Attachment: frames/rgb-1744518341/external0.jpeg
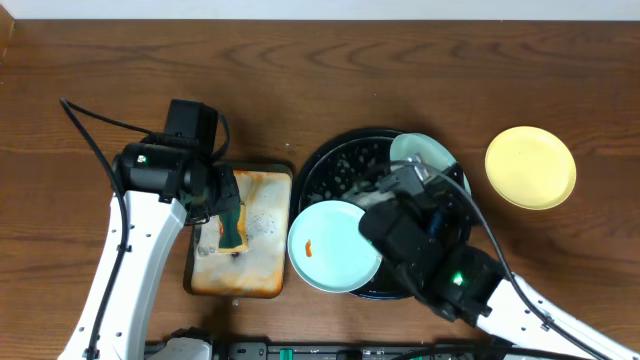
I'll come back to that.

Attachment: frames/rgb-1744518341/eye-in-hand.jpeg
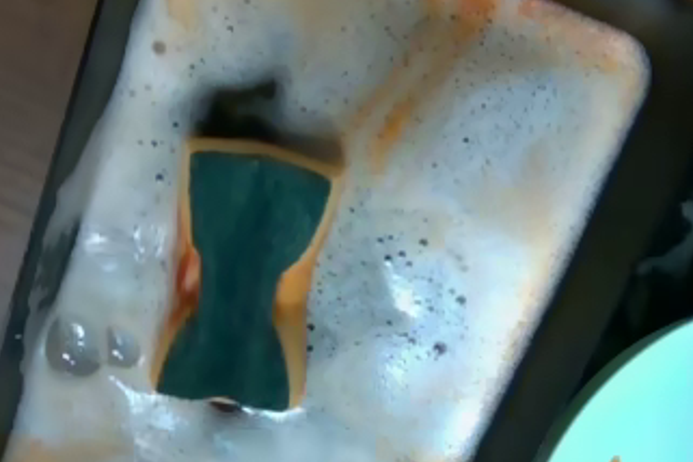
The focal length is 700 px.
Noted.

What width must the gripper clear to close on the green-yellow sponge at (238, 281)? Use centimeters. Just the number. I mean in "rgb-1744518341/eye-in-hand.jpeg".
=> 4.6
